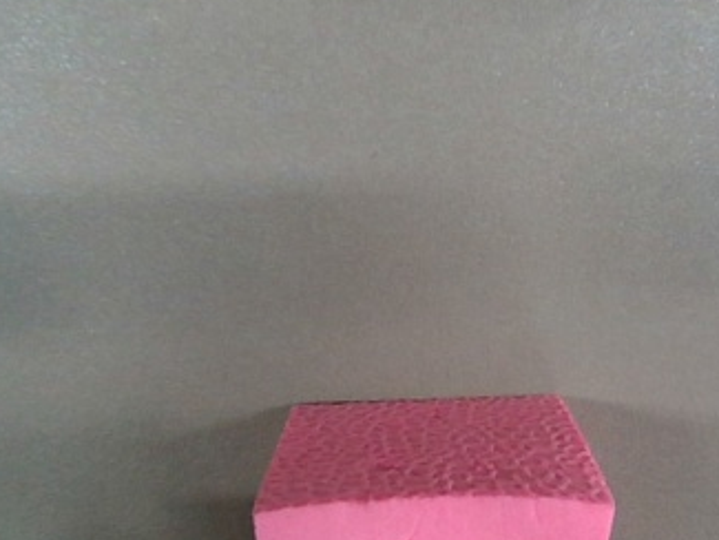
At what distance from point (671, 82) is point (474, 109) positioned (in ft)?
0.136

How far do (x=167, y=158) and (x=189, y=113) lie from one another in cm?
1.0

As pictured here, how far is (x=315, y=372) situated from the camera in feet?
0.631

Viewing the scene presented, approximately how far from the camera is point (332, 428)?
17.1cm

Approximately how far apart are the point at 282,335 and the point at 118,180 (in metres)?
0.047

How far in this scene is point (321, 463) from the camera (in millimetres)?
150

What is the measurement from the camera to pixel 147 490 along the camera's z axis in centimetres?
20.1

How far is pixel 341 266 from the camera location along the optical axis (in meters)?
0.188

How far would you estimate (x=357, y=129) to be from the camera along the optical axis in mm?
183

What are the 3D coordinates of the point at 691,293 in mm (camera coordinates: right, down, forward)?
(73, 5, 180)

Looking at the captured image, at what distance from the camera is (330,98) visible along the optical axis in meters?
0.183

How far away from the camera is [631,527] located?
189 mm

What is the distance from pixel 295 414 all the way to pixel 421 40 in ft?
0.270

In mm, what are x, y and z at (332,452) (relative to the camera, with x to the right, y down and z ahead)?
(-5, 33, 157)

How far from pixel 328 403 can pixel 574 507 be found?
0.253 ft

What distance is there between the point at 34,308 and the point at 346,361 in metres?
0.068

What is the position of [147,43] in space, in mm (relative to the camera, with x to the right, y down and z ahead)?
(-42, -46, 186)

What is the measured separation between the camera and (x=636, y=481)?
0.188m
